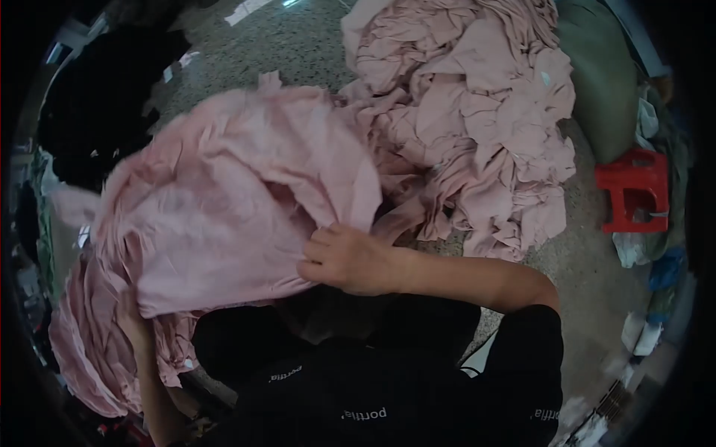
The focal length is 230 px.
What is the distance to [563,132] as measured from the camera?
0.63 meters

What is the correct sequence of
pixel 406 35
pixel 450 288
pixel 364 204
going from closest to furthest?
pixel 450 288
pixel 364 204
pixel 406 35

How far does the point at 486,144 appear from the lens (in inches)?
17.56

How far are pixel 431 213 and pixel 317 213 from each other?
1.070ft

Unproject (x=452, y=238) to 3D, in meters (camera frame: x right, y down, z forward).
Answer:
(0.296, 0.060, 0.642)

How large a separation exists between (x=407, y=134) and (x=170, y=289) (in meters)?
0.56

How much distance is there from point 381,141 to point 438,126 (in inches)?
5.82

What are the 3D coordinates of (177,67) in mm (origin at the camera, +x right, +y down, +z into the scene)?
(-678, -581, 530)

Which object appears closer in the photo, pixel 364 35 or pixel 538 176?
pixel 364 35

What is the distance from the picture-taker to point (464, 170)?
52.2cm

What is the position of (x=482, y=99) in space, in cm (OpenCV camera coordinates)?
(30.1, -28.0, 42.4)

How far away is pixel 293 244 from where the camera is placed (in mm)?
315

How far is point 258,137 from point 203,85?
0.51 meters

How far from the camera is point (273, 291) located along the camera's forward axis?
0.27 metres

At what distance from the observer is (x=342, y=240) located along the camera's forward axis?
264mm

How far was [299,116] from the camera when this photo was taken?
0.38 meters

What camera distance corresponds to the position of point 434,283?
237mm

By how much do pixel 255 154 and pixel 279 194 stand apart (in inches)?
3.44

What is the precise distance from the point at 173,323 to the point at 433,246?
77.8cm

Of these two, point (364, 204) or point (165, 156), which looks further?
point (165, 156)

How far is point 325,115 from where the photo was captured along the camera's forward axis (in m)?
0.37

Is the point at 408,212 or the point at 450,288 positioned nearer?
the point at 450,288

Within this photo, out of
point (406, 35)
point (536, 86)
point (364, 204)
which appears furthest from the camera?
point (536, 86)
